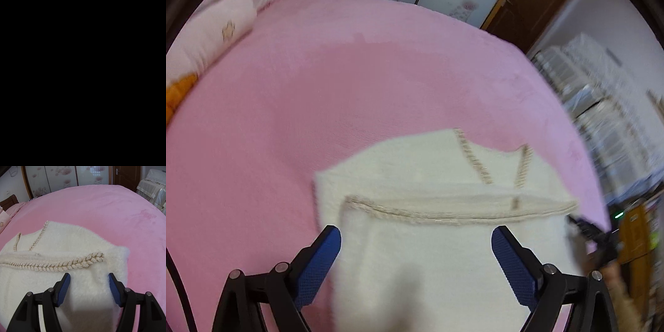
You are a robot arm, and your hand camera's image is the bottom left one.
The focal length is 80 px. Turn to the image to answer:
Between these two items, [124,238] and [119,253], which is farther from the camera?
[124,238]

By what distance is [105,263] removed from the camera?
12.4 cm

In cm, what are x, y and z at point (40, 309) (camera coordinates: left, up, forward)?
(8.2, -10.8, 9.4)

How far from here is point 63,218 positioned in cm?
27.4

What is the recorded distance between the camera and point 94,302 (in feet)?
0.310

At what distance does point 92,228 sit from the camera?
21.0cm

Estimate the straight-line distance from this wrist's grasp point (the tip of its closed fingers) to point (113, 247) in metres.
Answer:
0.072

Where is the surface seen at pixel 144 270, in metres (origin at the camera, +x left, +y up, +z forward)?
(-0.122, -0.041, 0.115)

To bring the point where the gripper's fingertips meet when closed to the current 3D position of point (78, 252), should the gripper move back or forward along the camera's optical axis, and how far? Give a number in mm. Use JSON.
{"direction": "forward", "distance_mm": 28}

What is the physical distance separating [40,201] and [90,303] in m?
0.947

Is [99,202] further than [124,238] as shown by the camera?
Yes

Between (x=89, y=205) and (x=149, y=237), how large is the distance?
271mm

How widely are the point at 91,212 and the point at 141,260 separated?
227 millimetres

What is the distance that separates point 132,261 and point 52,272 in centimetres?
15.9

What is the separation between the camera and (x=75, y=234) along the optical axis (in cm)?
18.4

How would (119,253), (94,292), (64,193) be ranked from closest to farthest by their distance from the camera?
(94,292)
(119,253)
(64,193)

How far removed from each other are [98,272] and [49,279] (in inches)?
3.50

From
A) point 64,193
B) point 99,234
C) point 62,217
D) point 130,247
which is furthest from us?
point 64,193

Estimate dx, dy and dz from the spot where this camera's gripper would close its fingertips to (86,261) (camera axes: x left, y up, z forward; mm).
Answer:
(5, 24, 6)

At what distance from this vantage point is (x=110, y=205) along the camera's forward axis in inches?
11.59

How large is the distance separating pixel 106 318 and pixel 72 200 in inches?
20.24

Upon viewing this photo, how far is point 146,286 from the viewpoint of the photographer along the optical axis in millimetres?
97

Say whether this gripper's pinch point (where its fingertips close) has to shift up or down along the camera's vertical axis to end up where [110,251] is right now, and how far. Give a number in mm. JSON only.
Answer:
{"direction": "up", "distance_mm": 40}

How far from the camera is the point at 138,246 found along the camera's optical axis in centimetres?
15.1

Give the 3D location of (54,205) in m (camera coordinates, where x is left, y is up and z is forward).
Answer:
(0.180, 0.267, 0.408)

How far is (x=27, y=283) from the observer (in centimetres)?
12.7
